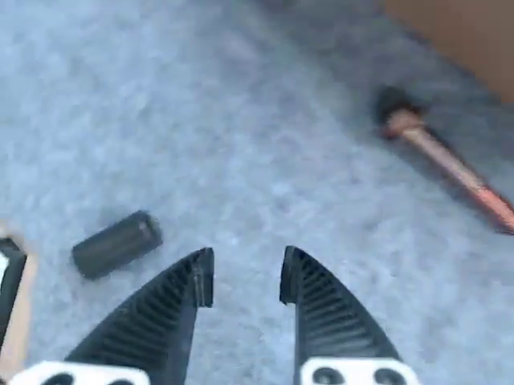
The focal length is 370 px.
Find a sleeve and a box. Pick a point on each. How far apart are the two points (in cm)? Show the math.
Sleeve: pixel (116, 243), depth ≈ 14.9 cm
Box: pixel (458, 32), depth ≈ 13.6 cm
Gap in the image plane ≈ 15.4 cm
Depth gap = 14.9 - 13.6 = 1.3 cm
Straight-line distance = √(gap in the image plane² + depth gap²) = √(15.4² + 1.3²) = 15.5 cm
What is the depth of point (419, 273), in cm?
15.9
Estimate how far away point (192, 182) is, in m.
0.161
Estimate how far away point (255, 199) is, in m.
0.160
